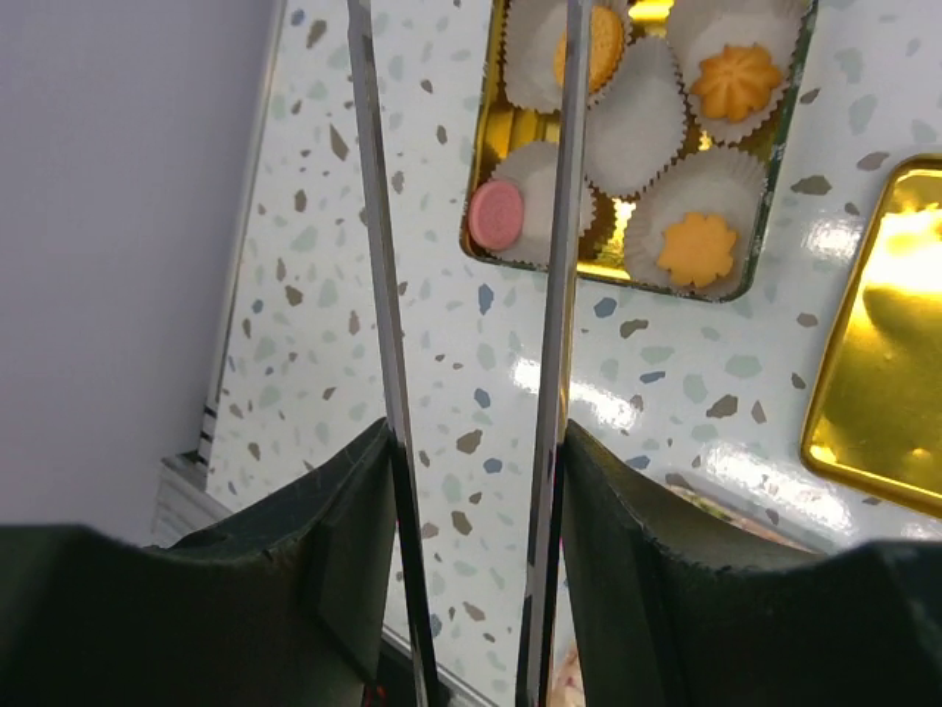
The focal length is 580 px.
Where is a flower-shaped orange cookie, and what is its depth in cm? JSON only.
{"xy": [695, 257], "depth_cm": 32.9}
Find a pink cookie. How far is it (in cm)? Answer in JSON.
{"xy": [495, 214], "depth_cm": 37.3}
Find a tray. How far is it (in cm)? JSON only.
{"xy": [872, 438], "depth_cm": 31.5}
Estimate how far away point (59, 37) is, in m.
0.399
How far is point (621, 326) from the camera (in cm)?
37.5
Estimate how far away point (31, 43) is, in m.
0.388
